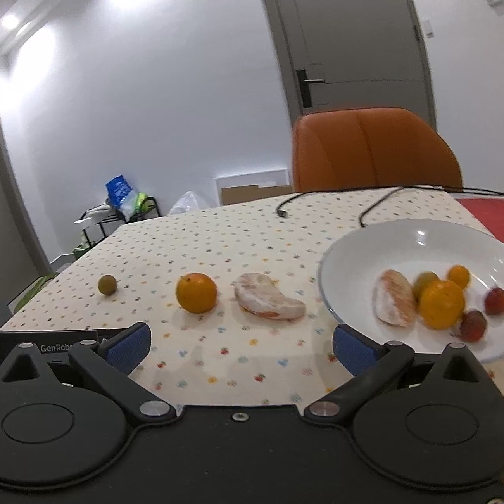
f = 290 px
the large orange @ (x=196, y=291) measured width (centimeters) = 4.1
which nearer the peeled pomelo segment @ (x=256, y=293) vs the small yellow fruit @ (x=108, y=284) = peeled pomelo segment
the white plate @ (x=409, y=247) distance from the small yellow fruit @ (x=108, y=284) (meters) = 0.366
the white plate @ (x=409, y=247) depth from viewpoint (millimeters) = 273
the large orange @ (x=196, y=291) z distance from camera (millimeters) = 274
